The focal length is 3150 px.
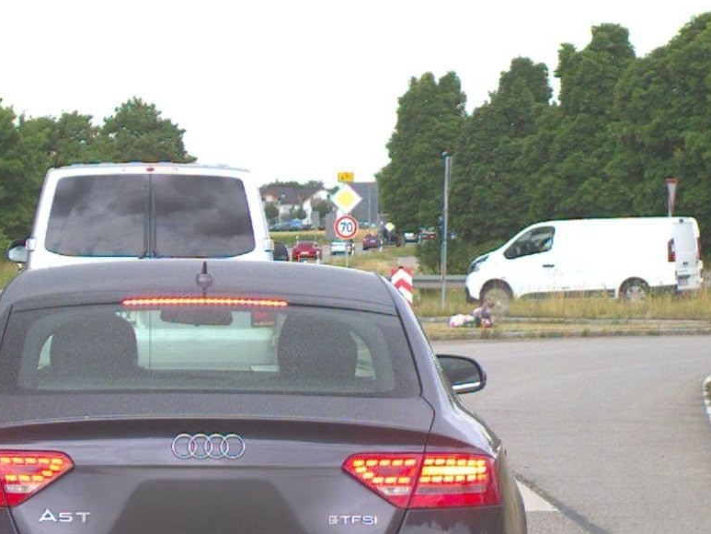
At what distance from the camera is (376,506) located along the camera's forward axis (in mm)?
8113

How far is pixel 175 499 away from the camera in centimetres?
811

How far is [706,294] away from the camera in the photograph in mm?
59582

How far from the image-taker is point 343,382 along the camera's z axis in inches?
350

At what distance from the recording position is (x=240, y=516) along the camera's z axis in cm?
820

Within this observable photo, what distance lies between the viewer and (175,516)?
822 centimetres

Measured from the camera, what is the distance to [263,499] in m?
8.11

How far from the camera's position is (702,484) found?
18.6 metres

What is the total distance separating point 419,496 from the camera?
8.16 meters

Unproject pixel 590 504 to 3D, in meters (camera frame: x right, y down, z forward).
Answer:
(1.30, 1.30, 17.47)
